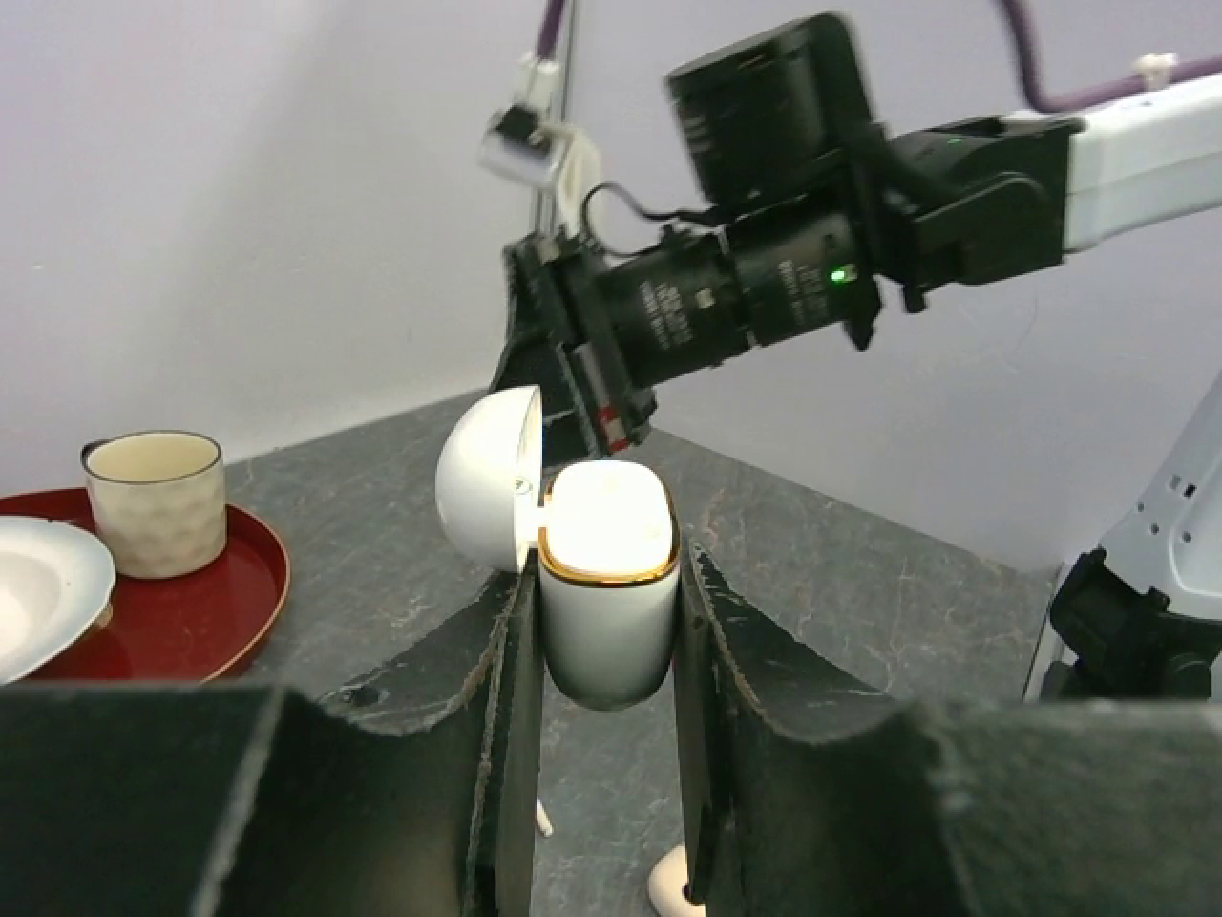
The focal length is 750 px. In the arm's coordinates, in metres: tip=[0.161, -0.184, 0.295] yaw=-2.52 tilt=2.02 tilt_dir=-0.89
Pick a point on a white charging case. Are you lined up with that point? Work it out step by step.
White charging case: pixel (604, 526)
Spot straight below the gripper: (613, 555)
Gap right in the picture ≈ -0.003 m
Gap up in the picture ≈ -0.018 m (measured parallel to the ground, though from here the point appears above the landing spot)
Picture right, in the arm's axes = (cos(yaw), sin(yaw)) = (cos(-2.52), sin(-2.52)) = (-0.813, -0.582)
Picture up, in the arm's axes = (-sin(yaw), cos(yaw)) = (0.582, -0.813)
Move = gap right · picture right + gap up · picture up = -0.003 · (-0.813, -0.582) + (-0.018) · (0.582, -0.813) = (-0.008, 0.016) m
New position = tip + move = (0.161, -0.184) + (-0.008, 0.016) = (0.153, -0.168) m
Length of the move = √((-0.008)² + 0.016²) = 0.018 m
Lined up (within 0.02 m)? 0.018 < 0.02, so yes
